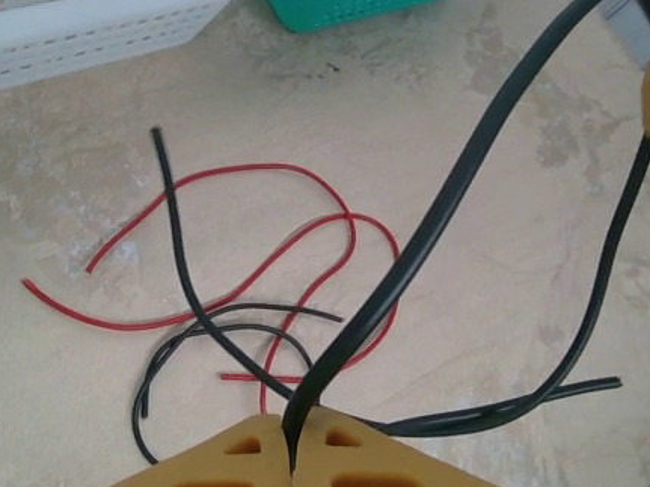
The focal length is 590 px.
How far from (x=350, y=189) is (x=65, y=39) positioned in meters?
0.207

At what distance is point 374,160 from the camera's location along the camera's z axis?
0.431 metres

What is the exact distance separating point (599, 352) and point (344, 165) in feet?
0.785

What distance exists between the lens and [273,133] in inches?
15.81

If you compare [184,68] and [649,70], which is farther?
[184,68]

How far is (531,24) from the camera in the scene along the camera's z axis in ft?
1.892

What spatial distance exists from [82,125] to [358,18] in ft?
0.789

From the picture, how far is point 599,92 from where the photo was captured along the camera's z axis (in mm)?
582

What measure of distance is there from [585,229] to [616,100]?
17.1cm

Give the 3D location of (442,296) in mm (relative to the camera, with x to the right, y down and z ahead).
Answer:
(81, 36, 413)

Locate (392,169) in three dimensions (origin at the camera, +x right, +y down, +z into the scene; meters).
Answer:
(0.049, -0.055, 0.436)

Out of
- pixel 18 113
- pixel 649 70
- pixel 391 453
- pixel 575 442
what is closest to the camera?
pixel 391 453

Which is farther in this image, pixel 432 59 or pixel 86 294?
pixel 432 59

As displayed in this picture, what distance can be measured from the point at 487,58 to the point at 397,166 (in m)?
0.170

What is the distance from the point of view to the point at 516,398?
0.408 meters

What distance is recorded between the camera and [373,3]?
17.27 inches

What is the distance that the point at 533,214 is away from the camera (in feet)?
1.576

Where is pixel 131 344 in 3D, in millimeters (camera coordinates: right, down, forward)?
(-104, 55, 313)

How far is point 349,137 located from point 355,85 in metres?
0.050

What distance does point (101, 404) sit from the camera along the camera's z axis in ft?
0.971

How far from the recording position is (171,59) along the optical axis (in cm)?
38.8

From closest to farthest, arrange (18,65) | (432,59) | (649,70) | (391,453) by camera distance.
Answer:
(391,453), (649,70), (18,65), (432,59)

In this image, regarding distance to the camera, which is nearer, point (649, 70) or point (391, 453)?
point (391, 453)
